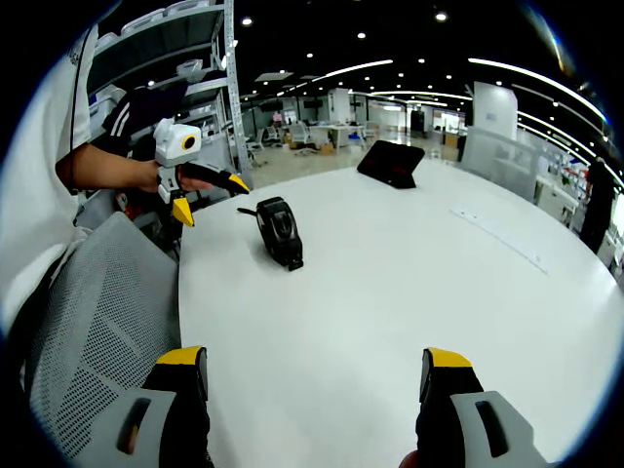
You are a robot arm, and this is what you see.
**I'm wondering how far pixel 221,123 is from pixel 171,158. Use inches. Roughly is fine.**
55

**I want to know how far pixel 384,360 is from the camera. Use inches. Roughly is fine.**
7

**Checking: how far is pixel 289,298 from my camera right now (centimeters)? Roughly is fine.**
24

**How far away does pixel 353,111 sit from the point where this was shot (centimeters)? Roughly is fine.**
500

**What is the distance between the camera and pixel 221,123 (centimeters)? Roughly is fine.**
126

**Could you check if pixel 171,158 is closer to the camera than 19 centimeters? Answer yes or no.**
no

